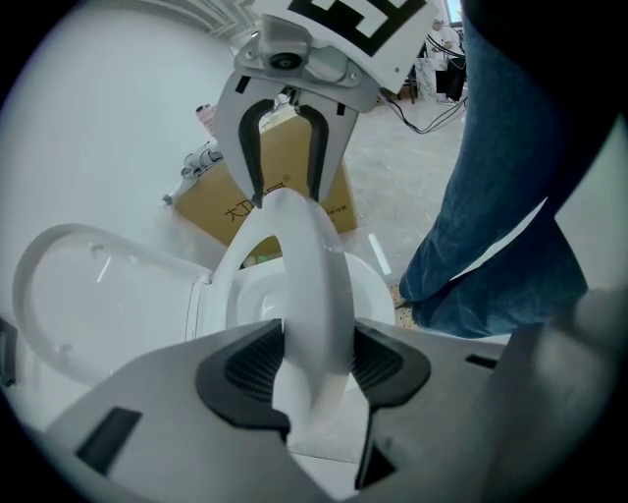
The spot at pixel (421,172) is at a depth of 0.891 meters.
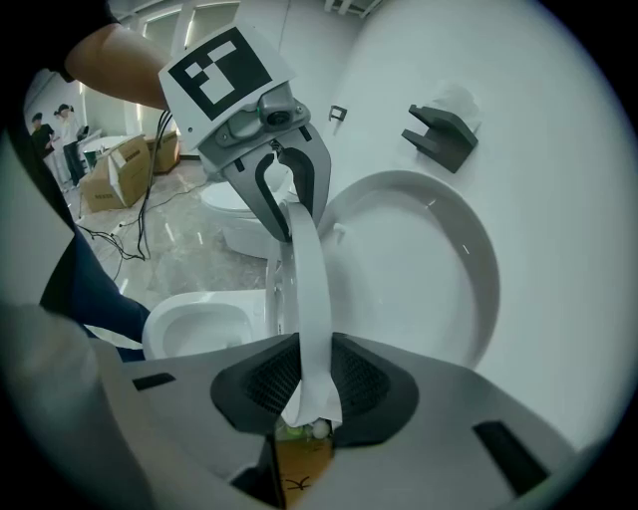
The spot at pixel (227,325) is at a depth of 0.553 meters.
